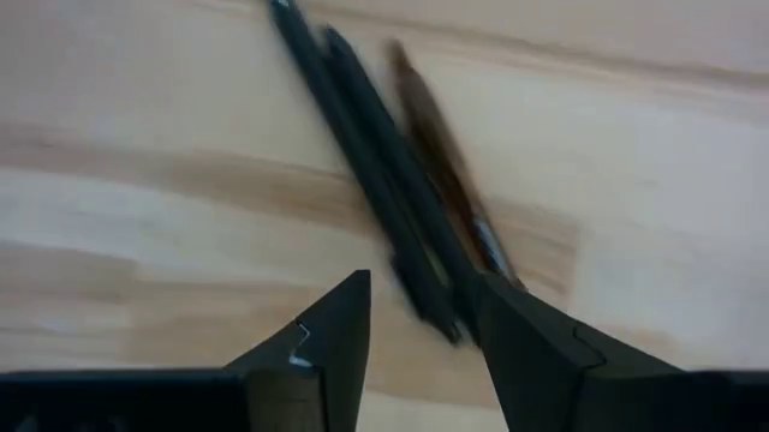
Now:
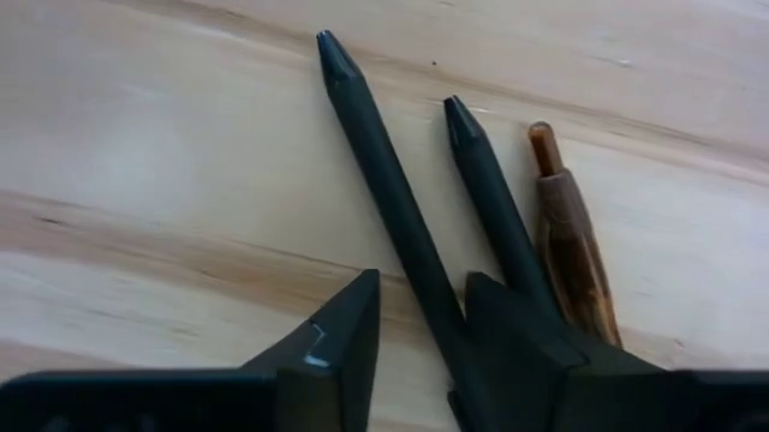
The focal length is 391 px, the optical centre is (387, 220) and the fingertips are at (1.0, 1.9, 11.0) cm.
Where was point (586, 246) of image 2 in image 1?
[440, 131]
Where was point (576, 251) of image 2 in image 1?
[432, 135]
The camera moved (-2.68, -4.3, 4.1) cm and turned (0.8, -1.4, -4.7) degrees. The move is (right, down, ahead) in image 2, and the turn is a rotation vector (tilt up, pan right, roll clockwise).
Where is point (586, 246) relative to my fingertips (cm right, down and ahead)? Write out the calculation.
Match in image 1: (440, 131)
Lens distortion: small
Corrected for the turn = (440, 131) rotated by (-0.8, 1.4, 4.7) degrees = (456, 141)
Parallax in x = 456 - 586 = -130 px
Pixels from centre = 456 - 387 = 69 px
Depth = (focal length * move right - pixels from centre * move ahead) / parallax = (391 * (-2.68) - 69 * 4.1) / (-130) = (-1047.88 - 282.9) / (-130) = -1330.78 / (-130) = 10.2 cm
Right of the camera = (x - centre x) * depth / focal length = (586 - 387) * 10.2 / 391 = 5.2 cm
Down from the camera = (y - centre y) * depth / focal length = (246 - 220) * 10.2 / 391 = 0.7 cm
From the fingertips = (right, down, depth) - fingertips = (5.2, 0.7, 10.2) - (1.0, 1.9, 11.0) = (4.2, -1.2, -0.8) cm
Between the fingers? maybe
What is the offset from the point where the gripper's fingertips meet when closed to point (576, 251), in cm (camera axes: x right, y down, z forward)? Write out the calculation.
Match in image 1: (432, 135)
Lens distortion: small
Corrected for the turn = (432, 135) rotated by (-0.8, 1.4, 4.7) degrees = (448, 145)
Parallax in x = 448 - 576 = -128 px
Pixels from centre = 448 - 387 = 61 px
Depth = (focal length * move right - pixels from centre * move ahead) / parallax = (391 * (-2.68) - 61 * 4.1) / (-128) = (-1047.88 - 250.1) / (-128) = -1297.98 / (-128) = 10.1 cm
Right of the camera = (x - centre x) * depth / focal length = (576 - 387) * 10.1 / 391 = 4.9 cm
Down from the camera = (y - centre y) * depth / focal length = (251 - 220) * 10.1 / 391 = 0.8 cm
From the fingertips = (right, down, depth) - fingertips = (4.9, 0.8, 10.1) - (1.0, 1.9, 11.0) = (3.9, -1.1, -0.9) cm
Between the fingers? maybe
